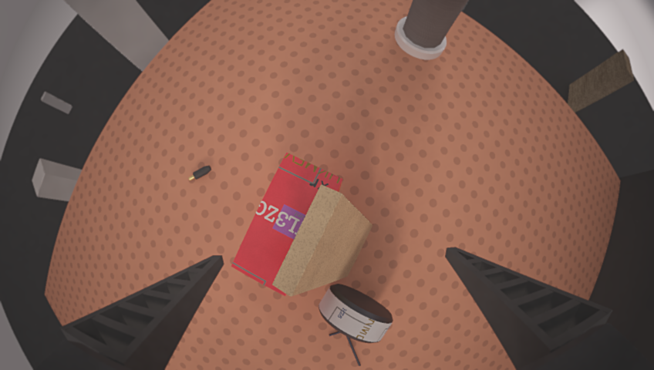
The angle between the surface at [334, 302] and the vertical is 37°.
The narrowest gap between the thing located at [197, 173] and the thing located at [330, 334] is 28 centimeters.
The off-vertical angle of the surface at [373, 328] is 69°.
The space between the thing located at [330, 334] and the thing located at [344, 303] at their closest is 2 centimeters.
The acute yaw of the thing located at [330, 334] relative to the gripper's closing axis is 72°.
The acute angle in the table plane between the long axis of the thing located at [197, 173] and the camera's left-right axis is 25°.
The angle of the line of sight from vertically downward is 8°.
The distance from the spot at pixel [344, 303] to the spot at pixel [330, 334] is 10 centimeters.
